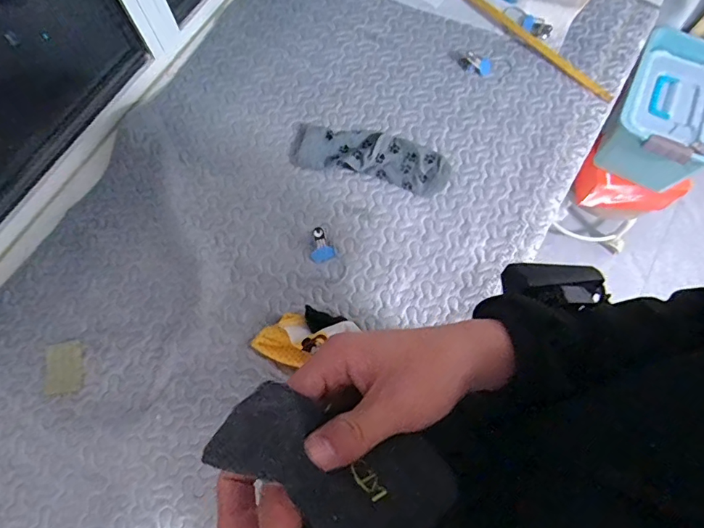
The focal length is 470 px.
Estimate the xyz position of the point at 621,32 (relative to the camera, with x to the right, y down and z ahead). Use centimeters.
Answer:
(50.3, -43.3, 88.4)

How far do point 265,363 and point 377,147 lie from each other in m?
0.399

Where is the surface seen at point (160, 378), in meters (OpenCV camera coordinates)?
(-0.278, 0.167, 0.686)

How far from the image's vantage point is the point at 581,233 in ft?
4.705

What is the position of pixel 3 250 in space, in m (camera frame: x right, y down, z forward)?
(-0.578, -0.022, 0.785)

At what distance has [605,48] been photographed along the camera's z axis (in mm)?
878

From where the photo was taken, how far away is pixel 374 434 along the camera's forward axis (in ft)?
0.837

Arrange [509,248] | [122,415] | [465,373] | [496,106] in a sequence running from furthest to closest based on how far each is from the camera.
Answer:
[496,106]
[509,248]
[122,415]
[465,373]

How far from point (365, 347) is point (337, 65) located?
0.715m

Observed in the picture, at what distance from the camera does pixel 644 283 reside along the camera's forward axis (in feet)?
4.321

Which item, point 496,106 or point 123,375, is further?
point 496,106

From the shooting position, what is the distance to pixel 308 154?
799 millimetres

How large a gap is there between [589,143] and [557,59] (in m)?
0.167

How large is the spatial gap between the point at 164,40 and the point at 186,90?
89mm

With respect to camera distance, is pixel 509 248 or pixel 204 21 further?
pixel 204 21

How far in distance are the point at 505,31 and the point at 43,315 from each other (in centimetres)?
91.2

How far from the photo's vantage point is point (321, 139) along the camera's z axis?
0.801 m

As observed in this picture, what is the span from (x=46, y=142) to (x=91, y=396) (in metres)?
0.459

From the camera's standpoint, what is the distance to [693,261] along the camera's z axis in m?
1.345

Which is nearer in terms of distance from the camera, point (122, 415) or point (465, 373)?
point (465, 373)

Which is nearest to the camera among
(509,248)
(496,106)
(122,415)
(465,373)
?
(465,373)

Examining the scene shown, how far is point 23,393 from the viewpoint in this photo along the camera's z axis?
2.214 ft

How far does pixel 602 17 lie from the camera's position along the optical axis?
889 millimetres
